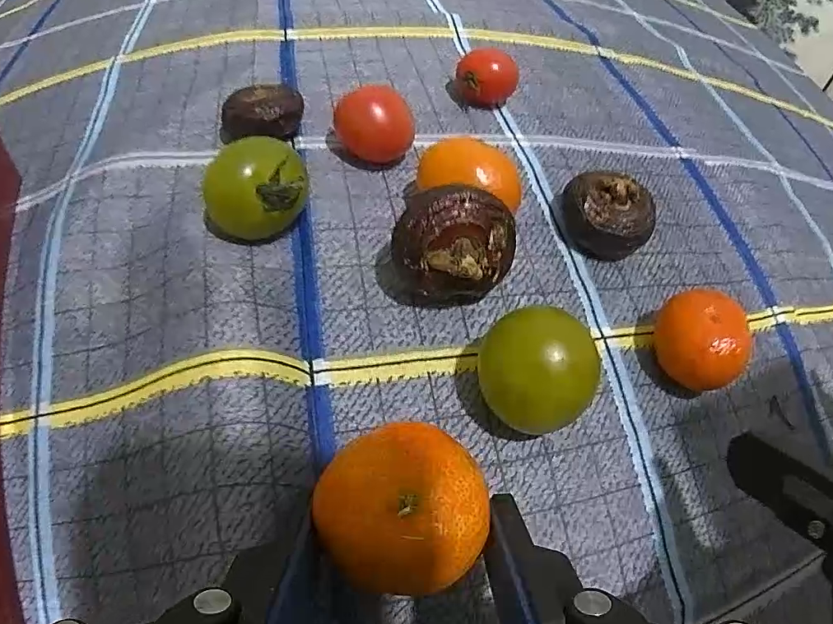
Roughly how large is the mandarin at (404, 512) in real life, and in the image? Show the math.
True size ≈ 3.7 cm
Edge pixels: (355, 438), (452, 583)
Apparent size = sqrt((452 - 355)^2 + (583 - 438)^2) = 174 px
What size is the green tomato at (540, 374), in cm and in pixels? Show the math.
True size ≈ 3.5 cm
Edge pixels: (517, 309), (559, 427)
Apparent size = sqrt((559 - 517)^2 + (427 - 309)^2) = 125 px
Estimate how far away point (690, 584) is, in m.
0.136
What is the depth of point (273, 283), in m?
0.163
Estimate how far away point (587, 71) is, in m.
0.261
